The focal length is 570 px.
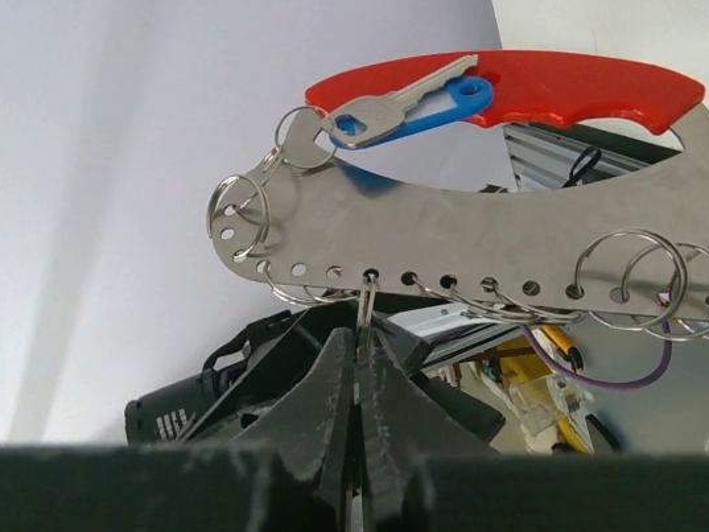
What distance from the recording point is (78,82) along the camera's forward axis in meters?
0.65

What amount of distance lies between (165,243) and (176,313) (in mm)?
100

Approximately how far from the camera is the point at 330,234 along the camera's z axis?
162mm

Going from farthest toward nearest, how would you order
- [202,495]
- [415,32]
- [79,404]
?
[79,404]
[415,32]
[202,495]

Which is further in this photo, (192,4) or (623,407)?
(623,407)

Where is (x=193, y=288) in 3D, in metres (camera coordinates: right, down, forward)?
(-0.215, 0.030, 0.769)

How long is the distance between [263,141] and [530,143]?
13.13 inches

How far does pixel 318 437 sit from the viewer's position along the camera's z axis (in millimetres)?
74

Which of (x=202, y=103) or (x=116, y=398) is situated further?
(x=116, y=398)

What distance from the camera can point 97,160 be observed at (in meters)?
0.69

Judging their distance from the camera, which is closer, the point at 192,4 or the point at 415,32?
the point at 192,4

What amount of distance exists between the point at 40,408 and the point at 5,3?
517 millimetres

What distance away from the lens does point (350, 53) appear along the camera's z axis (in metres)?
0.69

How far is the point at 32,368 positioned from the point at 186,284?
237mm

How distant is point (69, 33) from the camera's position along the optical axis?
63.0 cm

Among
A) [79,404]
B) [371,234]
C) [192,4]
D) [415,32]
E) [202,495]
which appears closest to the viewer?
[202,495]

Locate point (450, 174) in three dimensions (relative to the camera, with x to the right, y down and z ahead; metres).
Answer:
(0.133, -0.126, 0.783)

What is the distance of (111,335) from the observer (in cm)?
77.3

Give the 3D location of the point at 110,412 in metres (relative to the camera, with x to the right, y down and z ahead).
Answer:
(-0.347, 0.208, 0.816)

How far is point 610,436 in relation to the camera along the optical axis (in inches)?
31.97

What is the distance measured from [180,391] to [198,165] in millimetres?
446

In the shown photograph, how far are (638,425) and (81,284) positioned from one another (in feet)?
2.41

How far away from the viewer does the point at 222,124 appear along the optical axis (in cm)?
69.7
